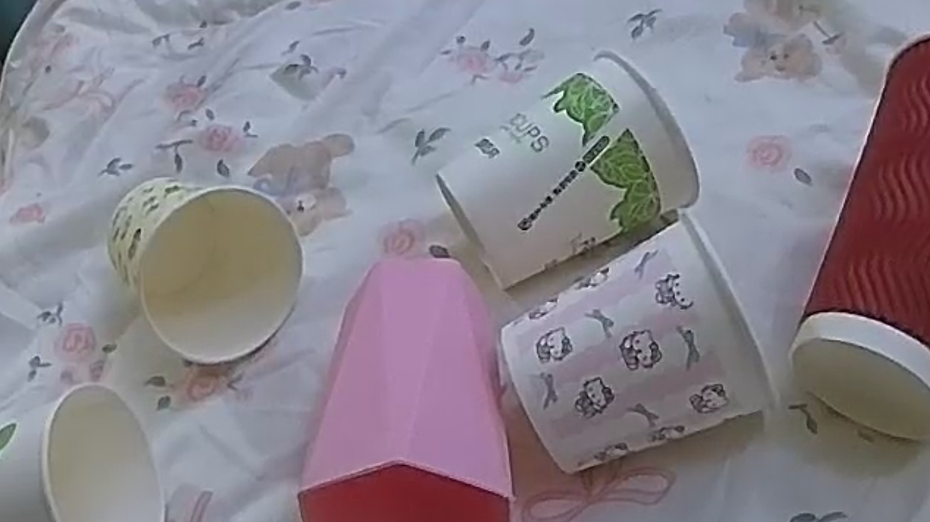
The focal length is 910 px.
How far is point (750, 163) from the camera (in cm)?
38.0
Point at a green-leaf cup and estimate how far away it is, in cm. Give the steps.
Location: (566, 188)
Opposite edges: (469, 240), (672, 116)
Span in the image = sqrt((672 - 469)^2 + (240 - 116)^2) = 238 px
Physical span ≈ 8.6 cm
Distance from the camera = focal length * physical span / span in the image = 910 * 8.6 / 238 = 32.9 cm
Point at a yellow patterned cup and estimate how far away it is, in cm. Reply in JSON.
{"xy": [209, 269], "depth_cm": 33.7}
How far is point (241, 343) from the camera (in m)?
0.352
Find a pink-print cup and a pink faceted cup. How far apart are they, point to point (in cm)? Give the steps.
Pink-print cup: pixel (641, 371), depth ≈ 26.3 cm
Pink faceted cup: pixel (411, 423), depth ≈ 25.4 cm
Offset across the image ≈ 6.8 cm
Depth offset = 26.3 - 25.4 = 0.9 cm
Distance = sqrt(offset across the image^2 + depth offset^2) = sqrt(6.8^2 + 0.9^2) = 6.9 cm
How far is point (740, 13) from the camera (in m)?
0.444
